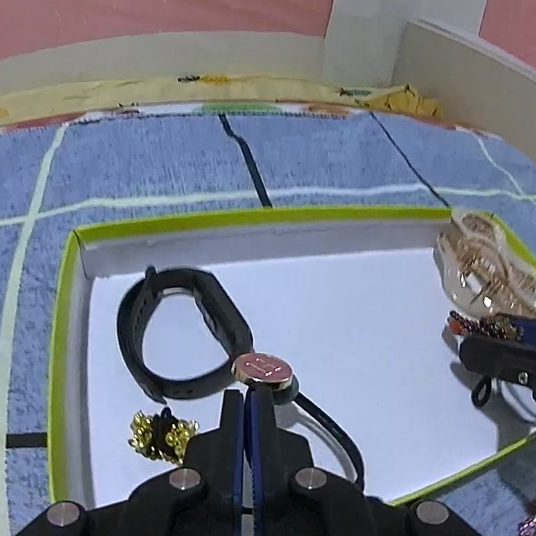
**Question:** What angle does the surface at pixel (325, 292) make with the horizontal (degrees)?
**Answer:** 1 deg

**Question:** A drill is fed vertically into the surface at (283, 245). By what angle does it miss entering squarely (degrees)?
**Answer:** 76 deg

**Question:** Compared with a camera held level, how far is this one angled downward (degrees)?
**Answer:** 43 deg

